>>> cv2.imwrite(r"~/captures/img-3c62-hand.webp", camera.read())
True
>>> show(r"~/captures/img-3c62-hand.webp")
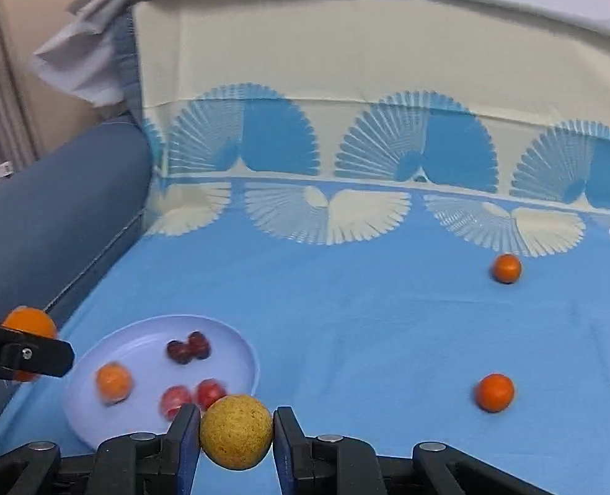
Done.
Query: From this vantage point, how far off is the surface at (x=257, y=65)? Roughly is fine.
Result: The surface at (x=257, y=65) sits about 75 centimetres away.
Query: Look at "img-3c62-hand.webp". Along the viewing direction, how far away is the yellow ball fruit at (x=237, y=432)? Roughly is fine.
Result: The depth is 12 centimetres.
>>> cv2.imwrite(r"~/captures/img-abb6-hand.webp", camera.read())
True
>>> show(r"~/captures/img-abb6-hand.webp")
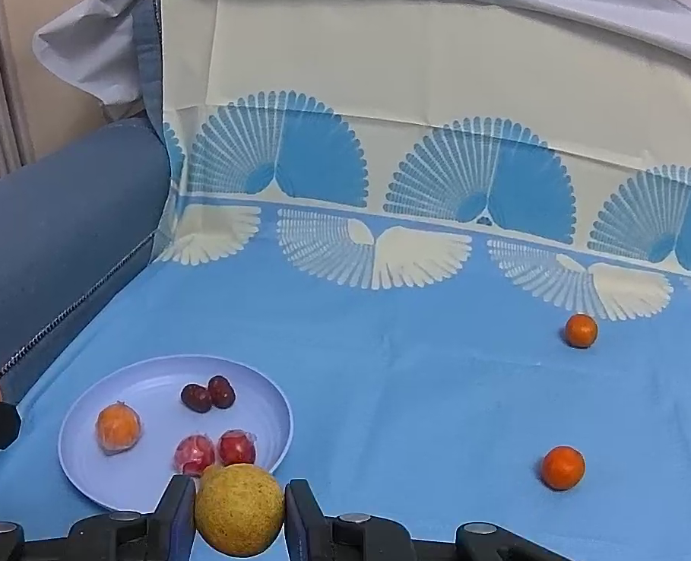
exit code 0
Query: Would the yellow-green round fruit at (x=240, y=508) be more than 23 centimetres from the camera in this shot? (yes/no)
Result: no
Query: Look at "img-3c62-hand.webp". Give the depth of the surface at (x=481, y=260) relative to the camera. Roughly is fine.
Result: 62 centimetres.
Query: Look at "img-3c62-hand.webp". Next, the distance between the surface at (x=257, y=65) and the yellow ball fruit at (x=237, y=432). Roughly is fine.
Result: That's roughly 73 centimetres.
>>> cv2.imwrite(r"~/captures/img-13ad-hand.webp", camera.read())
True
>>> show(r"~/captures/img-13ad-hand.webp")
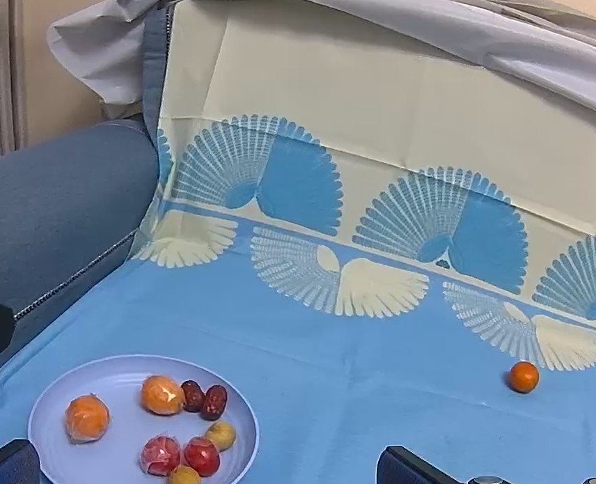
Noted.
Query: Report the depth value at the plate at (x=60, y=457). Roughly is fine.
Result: 38 centimetres from the camera.
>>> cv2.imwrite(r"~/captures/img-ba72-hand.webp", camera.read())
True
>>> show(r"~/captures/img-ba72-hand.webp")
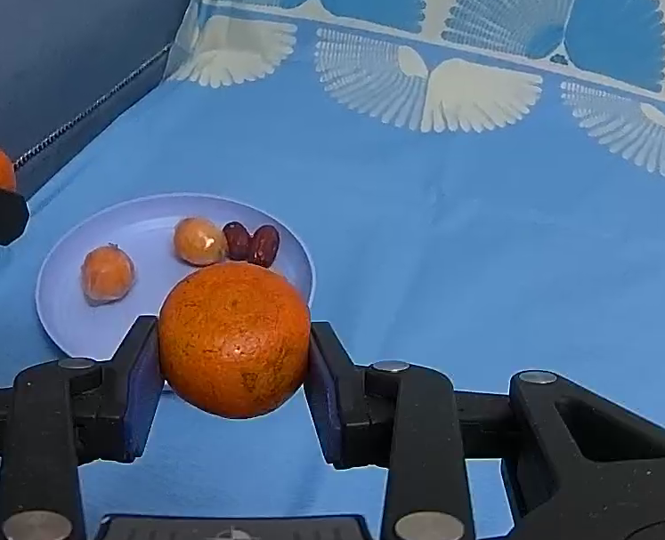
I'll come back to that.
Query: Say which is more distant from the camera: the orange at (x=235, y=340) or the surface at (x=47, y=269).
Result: My answer is the surface at (x=47, y=269).
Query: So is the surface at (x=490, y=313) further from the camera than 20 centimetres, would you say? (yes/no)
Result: yes
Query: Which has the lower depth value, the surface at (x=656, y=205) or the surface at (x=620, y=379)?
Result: The surface at (x=620, y=379).
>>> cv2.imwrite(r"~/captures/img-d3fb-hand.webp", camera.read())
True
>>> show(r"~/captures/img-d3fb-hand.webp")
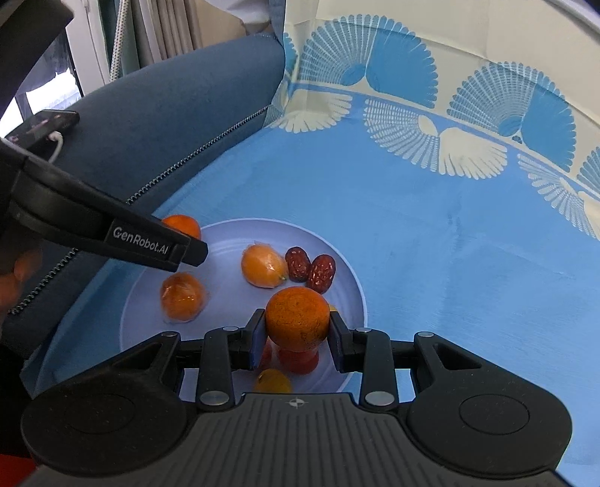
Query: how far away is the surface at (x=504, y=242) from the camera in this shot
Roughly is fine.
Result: Approximately 27 centimetres.
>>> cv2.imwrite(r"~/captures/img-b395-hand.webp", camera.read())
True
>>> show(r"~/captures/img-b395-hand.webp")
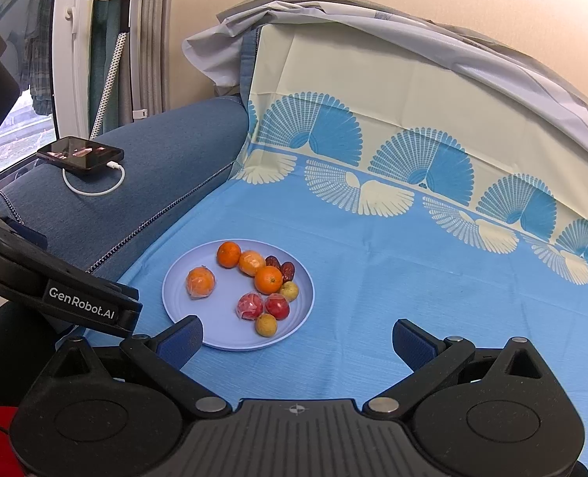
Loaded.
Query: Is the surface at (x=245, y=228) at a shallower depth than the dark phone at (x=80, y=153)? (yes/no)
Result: no
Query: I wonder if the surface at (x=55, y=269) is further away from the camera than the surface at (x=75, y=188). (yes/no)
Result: no
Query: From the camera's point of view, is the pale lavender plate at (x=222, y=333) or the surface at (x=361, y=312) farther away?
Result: The more distant is the surface at (x=361, y=312).
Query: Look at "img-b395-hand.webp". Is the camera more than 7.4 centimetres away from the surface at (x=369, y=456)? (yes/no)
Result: no
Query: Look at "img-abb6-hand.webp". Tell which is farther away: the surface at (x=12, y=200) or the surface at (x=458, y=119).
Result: The surface at (x=458, y=119) is the more distant one.
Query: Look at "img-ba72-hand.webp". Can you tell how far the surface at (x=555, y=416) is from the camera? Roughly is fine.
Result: 9 centimetres from the camera.
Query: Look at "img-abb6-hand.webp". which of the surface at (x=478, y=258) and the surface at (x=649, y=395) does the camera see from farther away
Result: I think the surface at (x=478, y=258).
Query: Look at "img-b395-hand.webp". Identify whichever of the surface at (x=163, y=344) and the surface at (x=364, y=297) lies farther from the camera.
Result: Probably the surface at (x=364, y=297).
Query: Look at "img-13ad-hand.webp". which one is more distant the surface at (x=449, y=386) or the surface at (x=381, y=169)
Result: The surface at (x=381, y=169) is the more distant one.
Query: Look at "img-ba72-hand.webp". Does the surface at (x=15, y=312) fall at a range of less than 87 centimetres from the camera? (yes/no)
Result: yes
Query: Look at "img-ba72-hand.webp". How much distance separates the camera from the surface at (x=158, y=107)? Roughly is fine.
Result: Depth: 69 centimetres.
